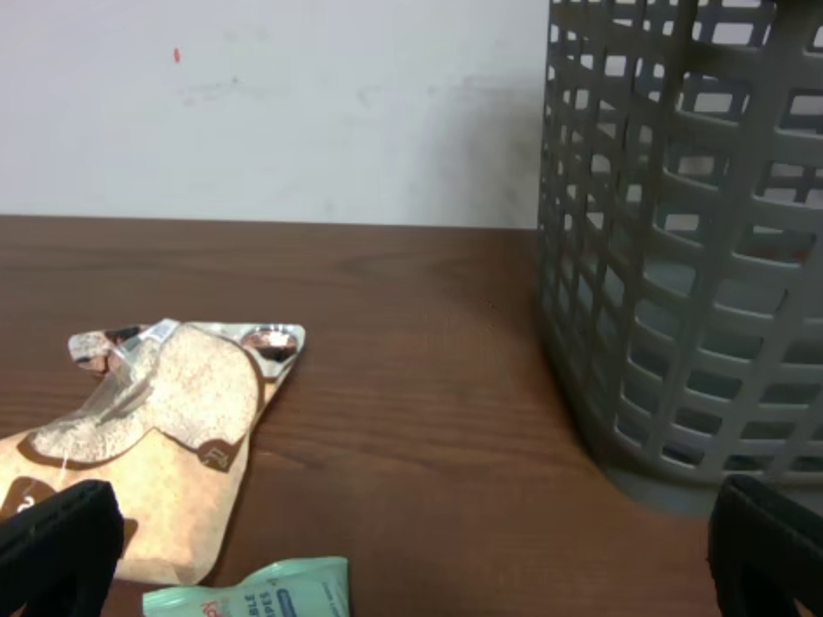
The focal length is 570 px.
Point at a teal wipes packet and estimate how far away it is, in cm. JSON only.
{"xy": [292, 595], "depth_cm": 22.6}
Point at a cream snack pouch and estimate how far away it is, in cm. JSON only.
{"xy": [152, 438], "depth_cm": 30.9}
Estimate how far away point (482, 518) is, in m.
0.297
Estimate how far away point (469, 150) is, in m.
0.568
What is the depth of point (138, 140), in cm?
57.2
